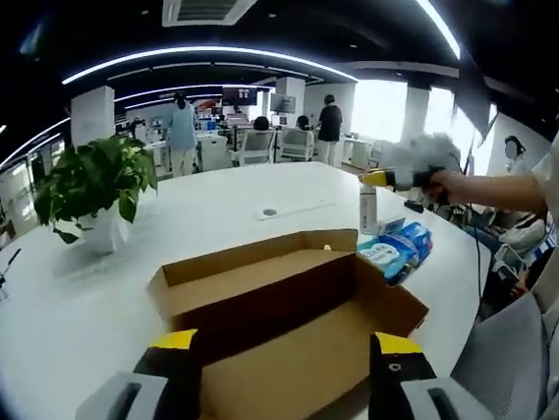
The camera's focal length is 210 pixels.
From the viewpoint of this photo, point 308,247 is 0.423 m away.
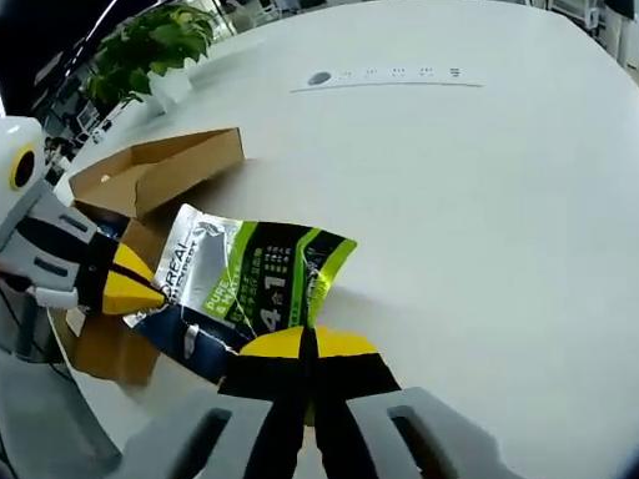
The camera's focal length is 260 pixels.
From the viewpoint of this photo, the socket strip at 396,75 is 0.309 m away.
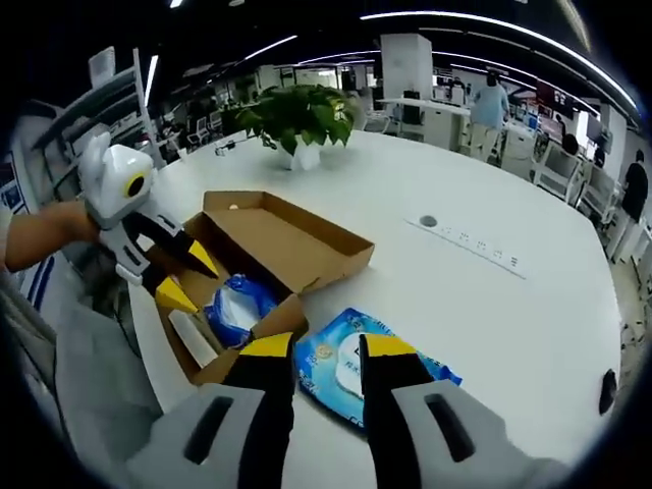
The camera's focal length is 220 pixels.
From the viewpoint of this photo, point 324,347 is 0.215 m away.
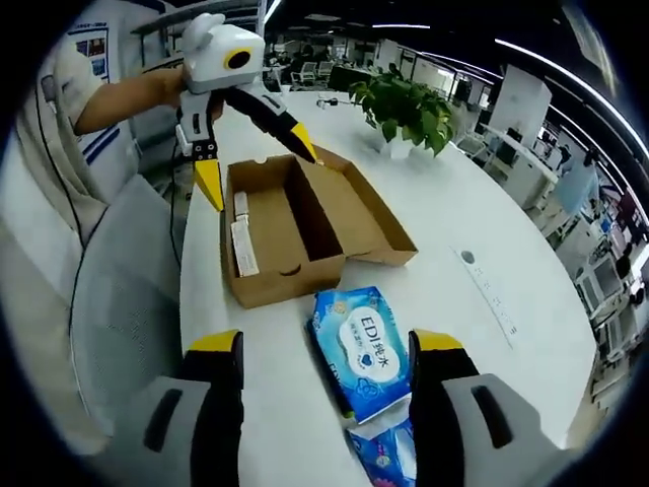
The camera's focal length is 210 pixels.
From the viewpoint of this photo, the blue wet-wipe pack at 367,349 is 0.243 m away.
